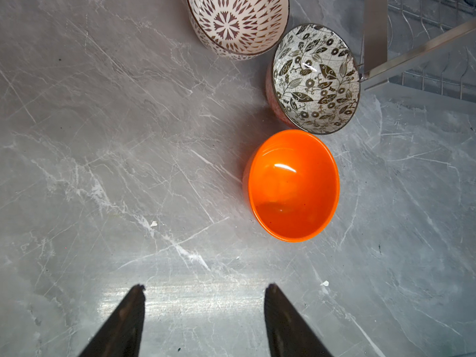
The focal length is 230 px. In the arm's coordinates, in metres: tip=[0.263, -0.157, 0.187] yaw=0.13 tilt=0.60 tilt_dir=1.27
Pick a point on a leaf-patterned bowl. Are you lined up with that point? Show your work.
Leaf-patterned bowl: at (311, 78)
Spot straight below the gripper: (165, 226)
Offset right in the image ≈ 0.187 m
Offset up in the image ≈ 0.176 m
Image right, in the arm's axes = (cos(yaw), sin(yaw)) = (cos(0.13), sin(0.13)) = (0.992, 0.130)
Image up, in the arm's axes = (-sin(yaw), cos(yaw)) = (-0.130, 0.992)
Move = offset right × image right + offset up × image up = 0.187 × (0.992, 0.130) + 0.176 × (-0.130, 0.992) = (0.163, 0.199) m
New position = tip + move = (0.263, -0.157) + (0.163, 0.199) = (0.426, 0.042) m
Length of the move = √(0.163² + 0.199²) = 0.257 m
Lined up (within 0.02 m)? 0.257 ≥ 0.02, so no
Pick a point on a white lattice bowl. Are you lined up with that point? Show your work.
White lattice bowl: at (239, 5)
Spot straight below the gripper: (165, 226)
Offset right in the image ≈ 0.083 m
Offset up in the image ≈ 0.247 m
Image right, in the arm's axes = (cos(yaw), sin(yaw)) = (cos(0.13), sin(0.13)) = (0.992, 0.130)
Image up, in the arm's axes = (-sin(yaw), cos(yaw)) = (-0.130, 0.992)
Move = offset right × image right + offset up × image up = 0.083 × (0.992, 0.130) + 0.247 × (-0.130, 0.992) = (0.050, 0.256) m
New position = tip + move = (0.263, -0.157) + (0.050, 0.256) = (0.313, 0.099) m
Length of the move = √(0.050² + 0.256²) = 0.261 m
Lined up (within 0.02 m)? 0.261 ≥ 0.02, so no
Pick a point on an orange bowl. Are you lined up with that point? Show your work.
Orange bowl: at (291, 177)
Spot straight below the gripper: (165, 226)
Offset right in the image ≈ 0.150 m
Offset up in the image ≈ 0.053 m
Image right, in the arm's axes = (cos(yaw), sin(yaw)) = (cos(0.13), sin(0.13)) = (0.992, 0.130)
Image up, in the arm's axes = (-sin(yaw), cos(yaw)) = (-0.130, 0.992)
Move = offset right × image right + offset up × image up = 0.150 × (0.992, 0.130) + 0.053 × (-0.130, 0.992) = (0.142, 0.072) m
New position = tip + move = (0.263, -0.157) + (0.142, 0.072) = (0.405, -0.085) m
Length of the move = √(0.142² + 0.072²) = 0.159 m
Lined up (within 0.02 m)? 0.159 ≥ 0.02, so no
